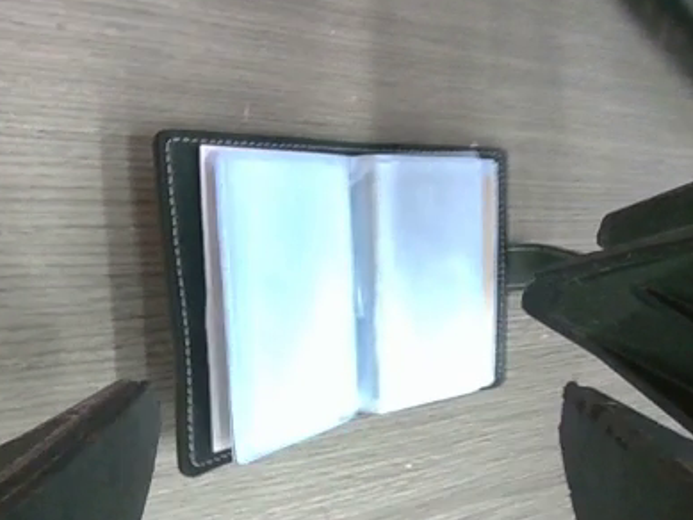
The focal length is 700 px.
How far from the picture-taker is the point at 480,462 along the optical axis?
30.9cm

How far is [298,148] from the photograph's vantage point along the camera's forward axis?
0.806 feet

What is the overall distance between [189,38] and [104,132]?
0.135 ft

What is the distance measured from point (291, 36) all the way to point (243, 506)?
16.6 centimetres

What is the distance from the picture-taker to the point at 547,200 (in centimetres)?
32.1

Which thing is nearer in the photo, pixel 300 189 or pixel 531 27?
pixel 300 189

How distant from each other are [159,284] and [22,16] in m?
0.084

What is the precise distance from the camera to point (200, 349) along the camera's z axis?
0.211 meters

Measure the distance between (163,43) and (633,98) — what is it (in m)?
0.236

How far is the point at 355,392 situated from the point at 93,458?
0.153 meters

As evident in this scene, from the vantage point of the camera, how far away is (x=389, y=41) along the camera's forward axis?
0.269m

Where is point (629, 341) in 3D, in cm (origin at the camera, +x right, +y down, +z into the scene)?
(7.7, 2.2, 18.5)

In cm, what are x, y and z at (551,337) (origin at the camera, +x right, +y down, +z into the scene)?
(9.8, 3.7, 32.9)

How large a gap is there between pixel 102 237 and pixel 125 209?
0.44 inches

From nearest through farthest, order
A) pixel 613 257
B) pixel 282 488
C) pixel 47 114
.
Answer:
pixel 613 257 < pixel 47 114 < pixel 282 488

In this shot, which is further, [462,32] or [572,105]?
[572,105]

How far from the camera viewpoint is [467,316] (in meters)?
0.286

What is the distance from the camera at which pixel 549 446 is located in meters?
0.335

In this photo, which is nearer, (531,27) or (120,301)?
(120,301)

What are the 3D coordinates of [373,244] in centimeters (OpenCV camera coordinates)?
(1.0, -0.5, 26.0)

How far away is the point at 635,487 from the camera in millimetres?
105

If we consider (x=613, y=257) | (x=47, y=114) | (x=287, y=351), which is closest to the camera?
(x=613, y=257)

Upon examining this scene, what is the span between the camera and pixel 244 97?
0.239 metres
